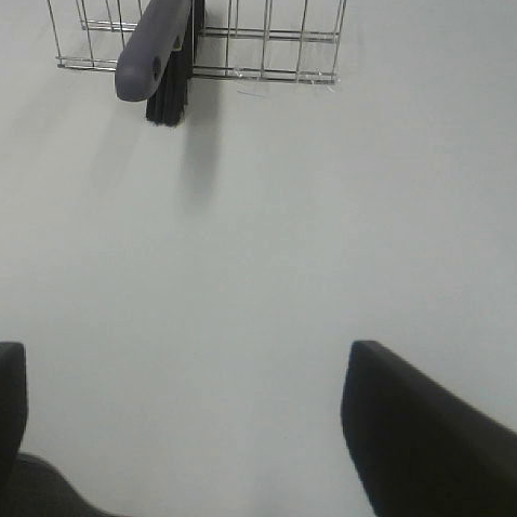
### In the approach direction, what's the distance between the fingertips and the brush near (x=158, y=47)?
30.1 cm

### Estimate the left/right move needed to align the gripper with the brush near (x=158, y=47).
1.3 cm left

